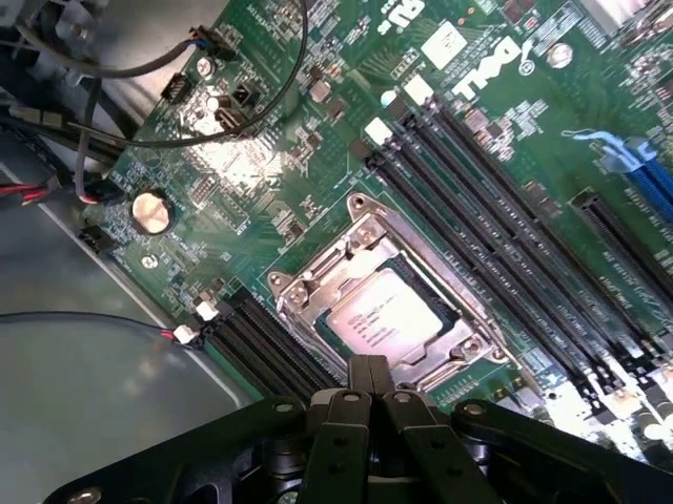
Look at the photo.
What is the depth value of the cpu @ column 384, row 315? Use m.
0.190 m

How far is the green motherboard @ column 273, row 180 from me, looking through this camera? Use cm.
19.0 cm

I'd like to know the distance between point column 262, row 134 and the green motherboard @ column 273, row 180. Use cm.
2.0 cm

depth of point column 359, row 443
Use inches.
3.4 in

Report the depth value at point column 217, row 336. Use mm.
217 mm

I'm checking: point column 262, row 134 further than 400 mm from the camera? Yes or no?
no

